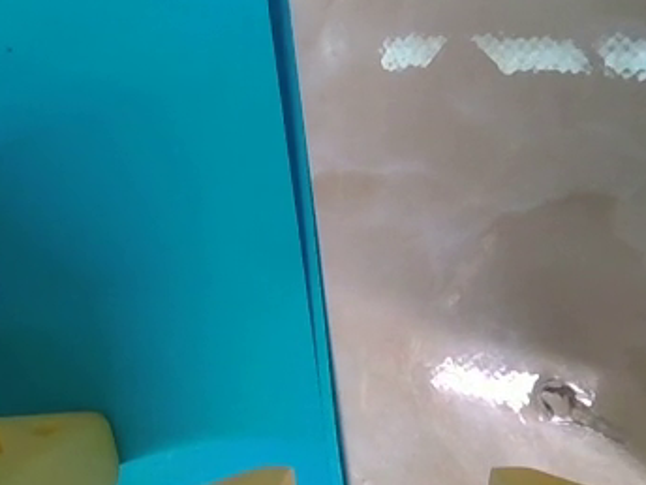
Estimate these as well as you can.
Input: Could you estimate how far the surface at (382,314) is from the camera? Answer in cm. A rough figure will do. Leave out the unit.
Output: 12
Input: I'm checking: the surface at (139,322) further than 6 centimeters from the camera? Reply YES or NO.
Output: YES.
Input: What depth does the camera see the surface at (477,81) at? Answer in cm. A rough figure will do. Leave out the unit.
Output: 10
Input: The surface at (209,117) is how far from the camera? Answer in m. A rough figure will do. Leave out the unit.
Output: 0.13
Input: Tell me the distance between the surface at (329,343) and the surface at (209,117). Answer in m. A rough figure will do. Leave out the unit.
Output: 0.04
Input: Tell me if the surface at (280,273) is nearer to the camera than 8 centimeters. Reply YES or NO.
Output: NO.
